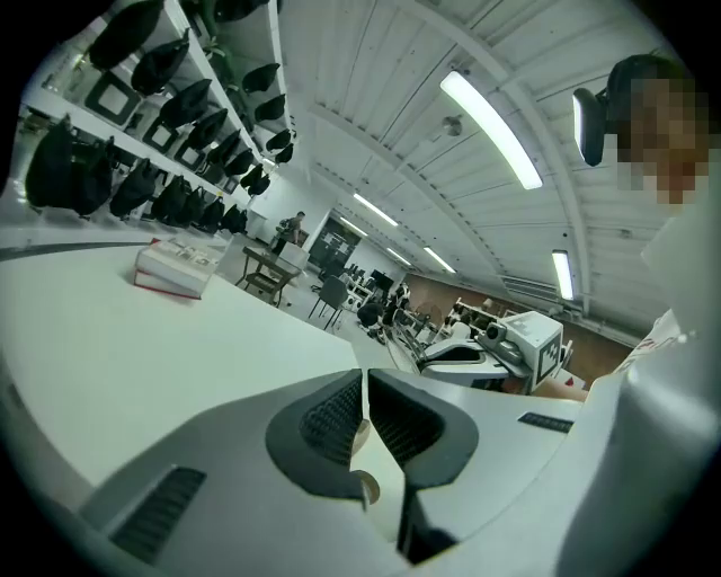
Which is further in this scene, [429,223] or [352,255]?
[352,255]

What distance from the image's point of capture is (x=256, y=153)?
1016mm

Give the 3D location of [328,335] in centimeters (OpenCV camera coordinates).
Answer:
(-12.8, 19.0, 63.3)

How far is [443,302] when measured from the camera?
4378 mm

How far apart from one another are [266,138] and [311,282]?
356.5 cm

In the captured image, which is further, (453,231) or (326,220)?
(326,220)

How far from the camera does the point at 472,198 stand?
213.5 centimetres

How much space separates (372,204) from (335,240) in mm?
1400

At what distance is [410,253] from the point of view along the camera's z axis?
446.2 centimetres

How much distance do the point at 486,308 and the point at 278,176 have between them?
6542mm

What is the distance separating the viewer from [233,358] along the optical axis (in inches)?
10.45

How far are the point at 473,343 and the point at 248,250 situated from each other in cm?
194.8

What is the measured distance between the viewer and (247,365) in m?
0.275

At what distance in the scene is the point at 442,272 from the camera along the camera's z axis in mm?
4451

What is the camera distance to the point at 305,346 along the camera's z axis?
0.472m

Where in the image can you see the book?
(174, 267)

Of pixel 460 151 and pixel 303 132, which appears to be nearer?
pixel 460 151

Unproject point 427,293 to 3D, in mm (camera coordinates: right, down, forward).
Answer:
(1826, 210, 4526)
